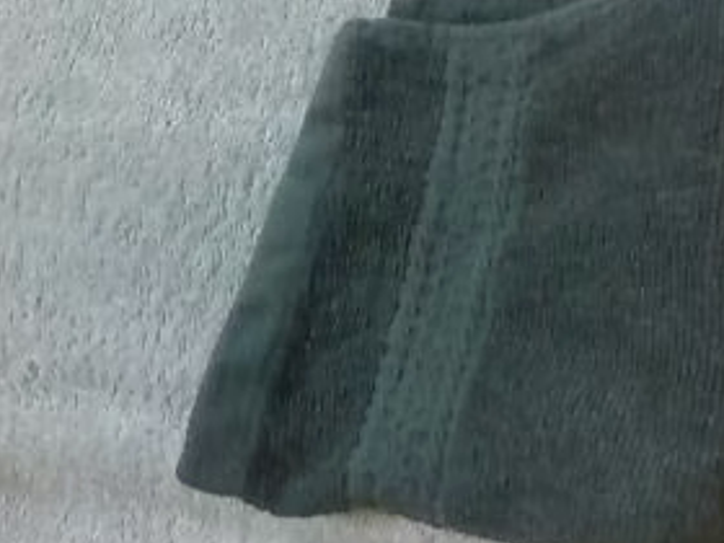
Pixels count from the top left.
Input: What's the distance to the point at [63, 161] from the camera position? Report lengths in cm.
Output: 51.0 cm, roughly.
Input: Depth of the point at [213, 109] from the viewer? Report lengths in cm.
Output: Estimated at 48.3 cm.
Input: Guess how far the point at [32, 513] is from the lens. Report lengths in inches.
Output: It's roughly 18.9 in from the lens.
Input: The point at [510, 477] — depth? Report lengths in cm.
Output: That's 36.8 cm.
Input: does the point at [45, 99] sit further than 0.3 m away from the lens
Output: yes
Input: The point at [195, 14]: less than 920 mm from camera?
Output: yes
